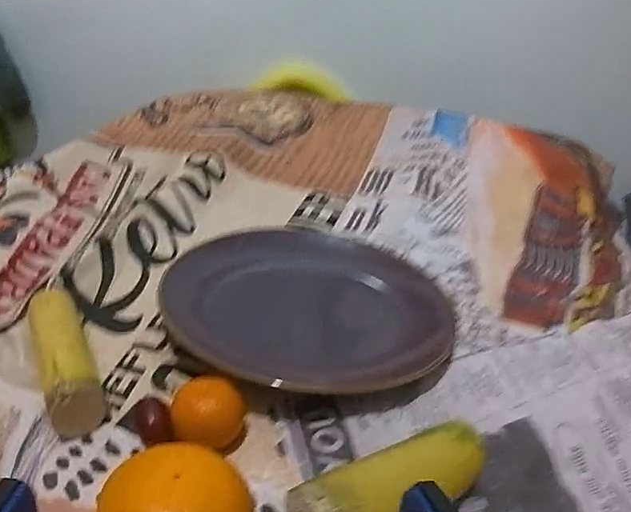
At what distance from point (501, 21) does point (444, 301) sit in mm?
1172

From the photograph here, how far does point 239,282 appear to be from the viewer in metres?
0.349

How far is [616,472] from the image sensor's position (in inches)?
8.97

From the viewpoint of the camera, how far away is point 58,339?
251 mm

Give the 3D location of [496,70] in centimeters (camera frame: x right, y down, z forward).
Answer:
(52.0, -53.4, 126.0)

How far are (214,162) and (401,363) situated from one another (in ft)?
1.037

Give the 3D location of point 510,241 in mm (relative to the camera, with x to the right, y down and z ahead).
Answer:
(179, -20, 431)

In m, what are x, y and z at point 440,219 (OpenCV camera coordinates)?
(0.121, -0.038, 0.469)

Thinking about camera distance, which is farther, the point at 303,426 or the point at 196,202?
the point at 196,202

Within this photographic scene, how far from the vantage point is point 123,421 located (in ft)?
0.788

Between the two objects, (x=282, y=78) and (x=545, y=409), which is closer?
(x=545, y=409)

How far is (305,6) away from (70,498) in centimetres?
133.1

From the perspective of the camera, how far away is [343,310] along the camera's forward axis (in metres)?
0.336

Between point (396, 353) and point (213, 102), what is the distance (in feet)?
1.500

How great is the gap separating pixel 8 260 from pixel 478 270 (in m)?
0.383

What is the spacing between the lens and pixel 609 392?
27.8 cm

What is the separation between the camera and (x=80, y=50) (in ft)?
4.407

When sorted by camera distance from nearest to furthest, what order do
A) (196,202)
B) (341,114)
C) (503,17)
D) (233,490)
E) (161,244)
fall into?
(233,490)
(161,244)
(196,202)
(341,114)
(503,17)

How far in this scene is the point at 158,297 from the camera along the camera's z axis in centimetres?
29.5

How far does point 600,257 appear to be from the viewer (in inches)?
16.46

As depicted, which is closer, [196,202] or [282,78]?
[196,202]

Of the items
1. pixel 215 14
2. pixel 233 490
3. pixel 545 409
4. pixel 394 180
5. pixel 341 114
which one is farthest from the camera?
pixel 215 14

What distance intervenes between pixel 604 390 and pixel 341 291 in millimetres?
199
